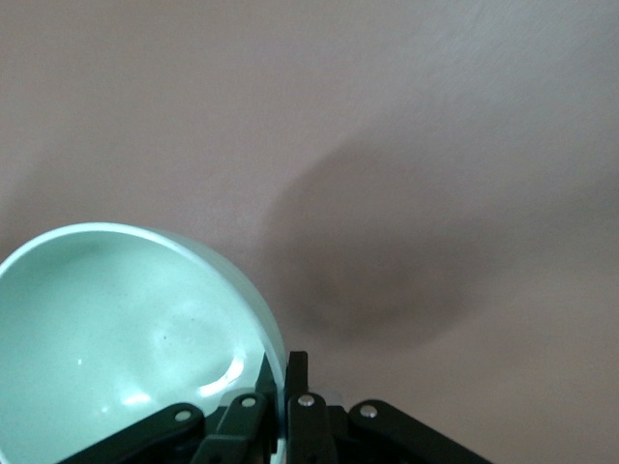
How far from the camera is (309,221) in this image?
252mm

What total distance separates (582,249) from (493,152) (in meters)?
0.08

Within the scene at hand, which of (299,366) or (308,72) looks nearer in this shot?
(299,366)

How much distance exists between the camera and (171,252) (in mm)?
165

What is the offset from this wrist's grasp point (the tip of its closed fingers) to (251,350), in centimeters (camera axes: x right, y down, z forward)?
(-1.8, -0.4, 1.4)

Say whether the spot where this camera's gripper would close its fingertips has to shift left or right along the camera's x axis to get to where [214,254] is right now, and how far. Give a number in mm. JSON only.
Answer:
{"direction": "left", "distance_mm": 30}

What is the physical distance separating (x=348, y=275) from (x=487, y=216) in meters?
0.09

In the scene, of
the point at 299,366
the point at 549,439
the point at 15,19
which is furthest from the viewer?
the point at 15,19

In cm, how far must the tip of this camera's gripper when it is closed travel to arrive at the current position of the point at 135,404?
8.3

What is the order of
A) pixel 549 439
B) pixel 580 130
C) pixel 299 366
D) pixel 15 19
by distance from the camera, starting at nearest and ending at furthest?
pixel 299 366 < pixel 580 130 < pixel 549 439 < pixel 15 19

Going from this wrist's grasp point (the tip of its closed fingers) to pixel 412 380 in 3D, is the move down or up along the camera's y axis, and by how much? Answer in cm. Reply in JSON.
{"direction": "down", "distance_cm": 4.1}

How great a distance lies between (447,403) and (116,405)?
0.667 ft

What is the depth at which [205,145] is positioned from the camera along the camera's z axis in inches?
10.25

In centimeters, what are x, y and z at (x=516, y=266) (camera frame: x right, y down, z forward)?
(12.4, 2.0, 22.5)

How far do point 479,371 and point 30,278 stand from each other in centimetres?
25.2

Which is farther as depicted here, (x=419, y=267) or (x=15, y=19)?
(x=15, y=19)

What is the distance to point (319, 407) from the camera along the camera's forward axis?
114 mm

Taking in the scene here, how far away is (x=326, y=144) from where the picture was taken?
23.9 centimetres

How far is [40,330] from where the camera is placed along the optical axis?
0.532ft

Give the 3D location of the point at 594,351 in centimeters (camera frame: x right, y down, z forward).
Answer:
(17.0, 7.1, 22.3)

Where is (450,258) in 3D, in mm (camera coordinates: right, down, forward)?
(87, 16, 234)

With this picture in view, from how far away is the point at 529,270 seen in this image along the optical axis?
0.22 m

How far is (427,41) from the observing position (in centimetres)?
21.4

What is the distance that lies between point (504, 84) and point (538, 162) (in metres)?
0.05

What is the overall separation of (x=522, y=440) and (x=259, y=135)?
0.27 metres

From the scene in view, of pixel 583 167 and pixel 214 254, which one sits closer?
pixel 214 254

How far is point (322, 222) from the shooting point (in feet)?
0.82
